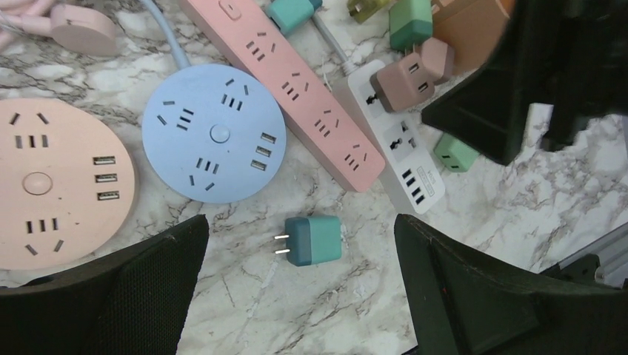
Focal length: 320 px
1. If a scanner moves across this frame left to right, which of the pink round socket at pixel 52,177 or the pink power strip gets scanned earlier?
the pink round socket
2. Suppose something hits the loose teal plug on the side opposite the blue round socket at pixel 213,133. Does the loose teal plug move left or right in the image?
left
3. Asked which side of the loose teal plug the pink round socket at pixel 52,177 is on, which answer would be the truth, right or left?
left
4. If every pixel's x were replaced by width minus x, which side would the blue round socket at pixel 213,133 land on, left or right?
right
